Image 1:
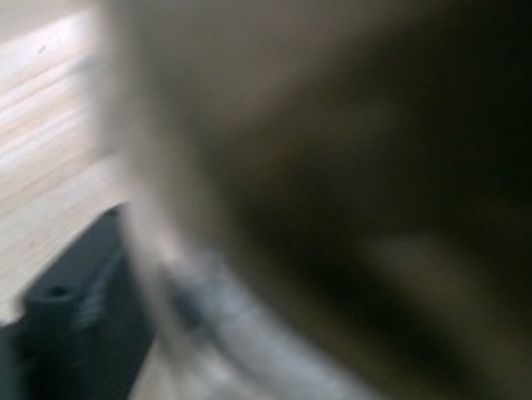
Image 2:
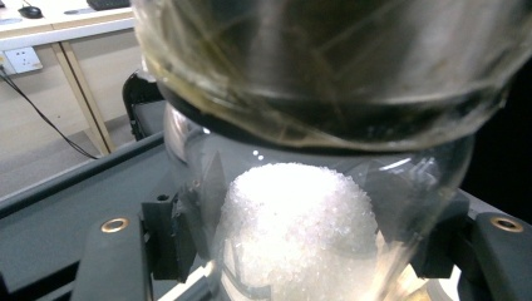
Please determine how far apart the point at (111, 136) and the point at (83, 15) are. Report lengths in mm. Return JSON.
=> {"answer_mm": 721}
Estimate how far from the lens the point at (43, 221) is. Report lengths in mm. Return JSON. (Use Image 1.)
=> {"answer_mm": 133}
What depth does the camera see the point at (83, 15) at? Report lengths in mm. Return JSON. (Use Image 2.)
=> {"answer_mm": 1572}
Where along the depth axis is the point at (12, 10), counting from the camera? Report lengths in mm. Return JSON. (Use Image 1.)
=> {"answer_mm": 179}
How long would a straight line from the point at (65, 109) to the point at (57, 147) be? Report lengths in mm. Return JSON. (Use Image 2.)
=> {"answer_mm": 238}
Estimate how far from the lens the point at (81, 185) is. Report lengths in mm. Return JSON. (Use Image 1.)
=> {"answer_mm": 136}
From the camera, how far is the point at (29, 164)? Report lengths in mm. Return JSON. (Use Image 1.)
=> {"answer_mm": 142}
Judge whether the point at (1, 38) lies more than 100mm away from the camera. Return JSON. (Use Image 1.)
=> {"answer": true}
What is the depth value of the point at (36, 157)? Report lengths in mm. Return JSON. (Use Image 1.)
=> {"answer_mm": 144}
